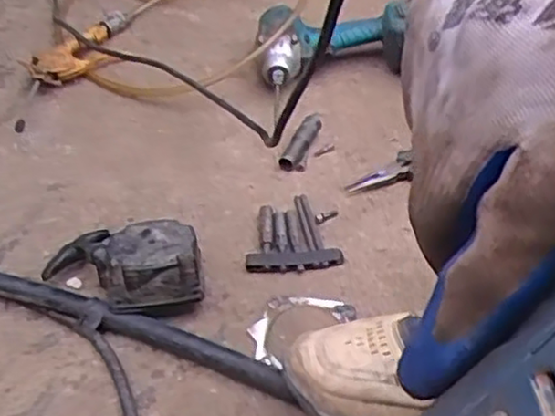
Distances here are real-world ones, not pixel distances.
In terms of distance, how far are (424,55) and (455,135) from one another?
0.03m

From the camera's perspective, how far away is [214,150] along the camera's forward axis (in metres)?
0.81

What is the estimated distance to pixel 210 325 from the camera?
24.73 inches

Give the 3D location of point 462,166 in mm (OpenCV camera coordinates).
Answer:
(47, -11, 179)

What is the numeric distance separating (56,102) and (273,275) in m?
0.39

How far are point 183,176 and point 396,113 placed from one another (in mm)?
263

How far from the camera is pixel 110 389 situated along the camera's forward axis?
0.59 meters

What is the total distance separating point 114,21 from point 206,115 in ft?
0.92

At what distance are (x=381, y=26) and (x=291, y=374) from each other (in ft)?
1.65

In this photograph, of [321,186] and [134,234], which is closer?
[134,234]

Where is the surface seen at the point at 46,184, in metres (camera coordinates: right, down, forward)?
(-0.253, -0.025, 0.768)

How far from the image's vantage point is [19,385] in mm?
593

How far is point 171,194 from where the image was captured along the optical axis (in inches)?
29.66

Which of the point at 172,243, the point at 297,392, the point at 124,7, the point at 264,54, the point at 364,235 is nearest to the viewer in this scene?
the point at 297,392

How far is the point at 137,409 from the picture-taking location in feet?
1.89

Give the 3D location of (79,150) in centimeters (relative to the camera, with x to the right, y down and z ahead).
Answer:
(-22.6, -6.5, 80.5)

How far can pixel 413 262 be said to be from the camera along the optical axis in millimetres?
667

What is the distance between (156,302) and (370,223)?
9.01 inches

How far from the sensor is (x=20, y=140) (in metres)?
0.82

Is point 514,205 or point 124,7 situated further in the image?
point 124,7

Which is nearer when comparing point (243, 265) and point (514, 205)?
point (514, 205)

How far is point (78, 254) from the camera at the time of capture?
66.6 cm

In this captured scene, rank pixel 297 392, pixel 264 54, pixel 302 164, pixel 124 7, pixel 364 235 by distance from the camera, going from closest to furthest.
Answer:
pixel 297 392, pixel 364 235, pixel 302 164, pixel 264 54, pixel 124 7
